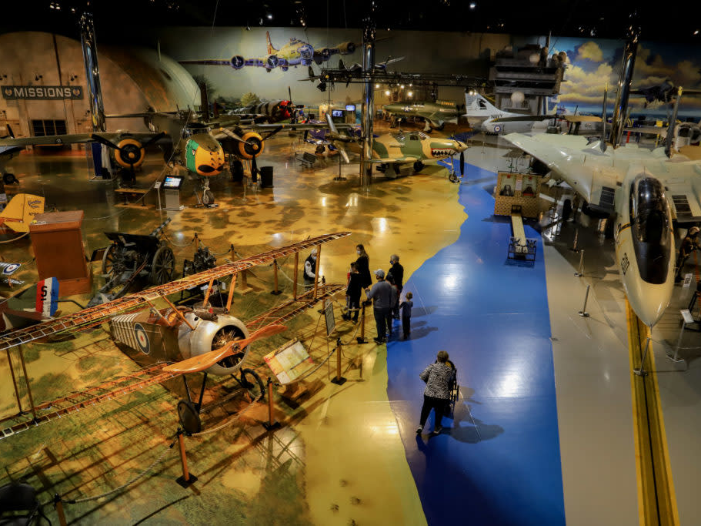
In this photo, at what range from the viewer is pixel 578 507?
6.10 m

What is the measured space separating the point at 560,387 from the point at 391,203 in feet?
41.1

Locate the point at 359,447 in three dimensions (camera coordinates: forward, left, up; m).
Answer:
(7.03, -0.14, -2.82)

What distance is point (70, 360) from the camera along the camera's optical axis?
8.97 m

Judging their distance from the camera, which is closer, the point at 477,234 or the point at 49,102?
the point at 477,234

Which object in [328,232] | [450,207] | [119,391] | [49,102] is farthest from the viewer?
[49,102]

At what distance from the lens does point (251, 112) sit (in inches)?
1427

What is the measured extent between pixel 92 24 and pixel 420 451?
22.5 m

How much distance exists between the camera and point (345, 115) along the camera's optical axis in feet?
115

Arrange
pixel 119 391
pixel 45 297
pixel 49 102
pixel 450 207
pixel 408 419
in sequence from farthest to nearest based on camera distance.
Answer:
pixel 49 102
pixel 450 207
pixel 45 297
pixel 408 419
pixel 119 391

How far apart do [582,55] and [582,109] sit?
14.8 ft

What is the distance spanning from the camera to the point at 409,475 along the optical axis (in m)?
6.54

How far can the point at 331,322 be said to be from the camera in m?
8.80

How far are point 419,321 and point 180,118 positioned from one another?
56.2ft

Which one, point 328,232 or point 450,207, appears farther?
point 450,207

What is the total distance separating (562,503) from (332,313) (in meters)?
4.71

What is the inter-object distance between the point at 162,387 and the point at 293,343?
2586mm

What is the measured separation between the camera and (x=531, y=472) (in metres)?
6.65

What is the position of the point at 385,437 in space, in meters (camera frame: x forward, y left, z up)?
(7.26, -0.56, -2.75)

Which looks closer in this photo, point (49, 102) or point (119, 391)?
point (119, 391)

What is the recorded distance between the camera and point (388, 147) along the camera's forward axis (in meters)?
23.0

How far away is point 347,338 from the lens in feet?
32.7

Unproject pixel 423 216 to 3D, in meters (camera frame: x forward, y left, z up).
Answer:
(18.08, -2.89, 1.82)
